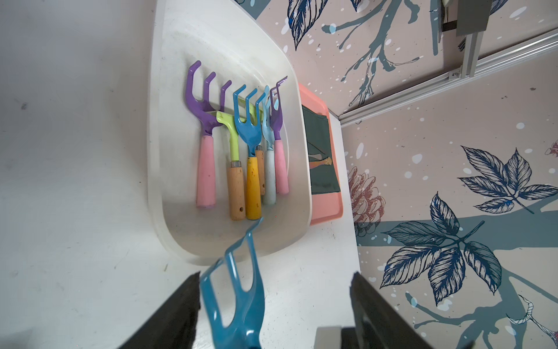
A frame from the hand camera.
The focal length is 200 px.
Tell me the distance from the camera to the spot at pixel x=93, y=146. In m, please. Roughly 0.21 meters
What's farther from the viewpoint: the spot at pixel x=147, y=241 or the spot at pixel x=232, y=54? The spot at pixel x=232, y=54
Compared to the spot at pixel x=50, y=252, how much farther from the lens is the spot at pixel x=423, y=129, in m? Roughly 0.53 meters
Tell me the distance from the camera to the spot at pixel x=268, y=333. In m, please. Roughly 0.34 meters
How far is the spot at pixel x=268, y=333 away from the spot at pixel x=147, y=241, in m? Roughly 0.26 meters
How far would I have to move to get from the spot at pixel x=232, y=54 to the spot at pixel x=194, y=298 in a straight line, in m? Roughly 0.40 meters
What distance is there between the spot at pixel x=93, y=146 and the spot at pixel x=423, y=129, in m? Roughly 0.89 meters
